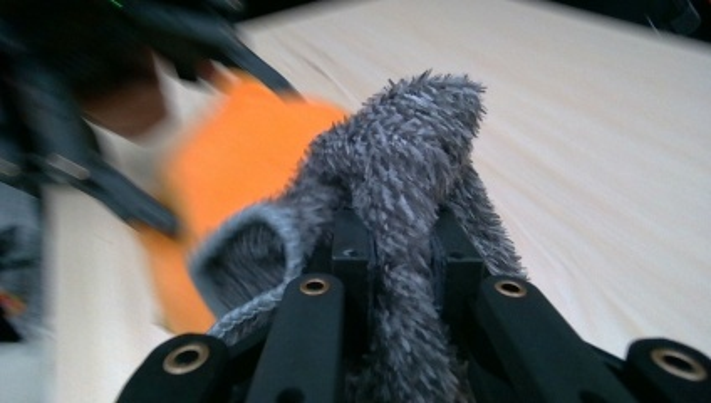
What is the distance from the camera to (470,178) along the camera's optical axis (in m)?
0.096

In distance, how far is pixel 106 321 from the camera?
0.651 ft

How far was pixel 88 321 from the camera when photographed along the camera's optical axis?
0.199 metres

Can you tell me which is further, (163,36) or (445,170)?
(163,36)

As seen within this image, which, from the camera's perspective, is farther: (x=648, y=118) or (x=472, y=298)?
(x=648, y=118)

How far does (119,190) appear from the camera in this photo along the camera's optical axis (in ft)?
0.452

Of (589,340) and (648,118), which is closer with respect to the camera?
(589,340)

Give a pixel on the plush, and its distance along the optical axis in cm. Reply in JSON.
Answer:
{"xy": [243, 151], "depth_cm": 11.6}

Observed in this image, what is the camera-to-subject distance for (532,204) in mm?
236

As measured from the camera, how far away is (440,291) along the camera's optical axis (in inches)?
2.94

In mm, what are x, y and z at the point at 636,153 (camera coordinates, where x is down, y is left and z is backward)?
(-35, -205, -264)

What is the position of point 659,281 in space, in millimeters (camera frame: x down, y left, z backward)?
(42, -161, -191)

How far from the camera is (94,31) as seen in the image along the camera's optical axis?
0.162m

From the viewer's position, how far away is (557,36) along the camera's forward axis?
1.380 feet

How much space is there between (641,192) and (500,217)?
0.319 feet

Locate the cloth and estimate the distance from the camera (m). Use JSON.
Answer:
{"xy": [411, 141], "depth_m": 0.081}

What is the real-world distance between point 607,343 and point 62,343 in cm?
27.4

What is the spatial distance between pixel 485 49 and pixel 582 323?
327 mm

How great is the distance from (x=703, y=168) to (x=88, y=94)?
37.6 cm
